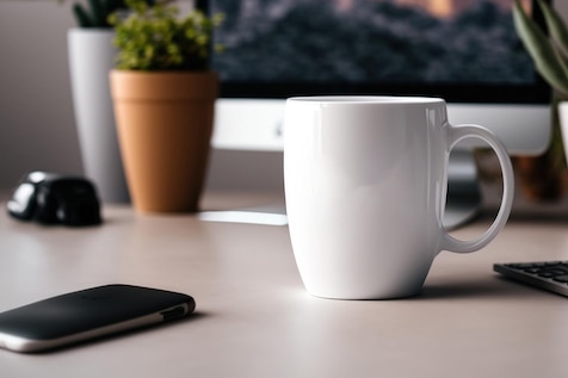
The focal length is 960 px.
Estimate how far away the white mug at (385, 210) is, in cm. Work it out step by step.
Edge pixels: (285, 197), (514, 197)
Physical span: about 15.1 cm
Span in pixels = 514 - 285 = 229 px
Depth = focal length * physical span / span in pixels = 960 * 15.1 / 229 = 63.3 cm
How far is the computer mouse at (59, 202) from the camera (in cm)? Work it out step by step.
Edge pixels: (6, 204), (101, 217)
Physical span: about 10.3 cm
Span in pixels = sqrt((101 - 6)^2 + (217 - 204)^2) = 96 px
Depth = focal length * physical span / span in pixels = 960 * 10.3 / 96 = 103.0 cm
